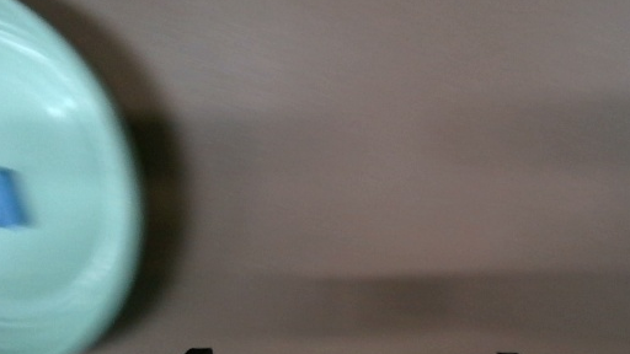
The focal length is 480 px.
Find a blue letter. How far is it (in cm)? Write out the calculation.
Pixel: (3, 199)
Edges: (7, 170), (7, 228)
Apparent size = 228 - 170 = 58 px
Physical size: about 3.0 cm
Distance from the camera = focal length * physical size / apparent size = 480 * 3.0 / 58 = 24.8 cm
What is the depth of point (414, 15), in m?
0.206
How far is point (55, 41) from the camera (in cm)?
20.1
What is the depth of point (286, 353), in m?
0.248
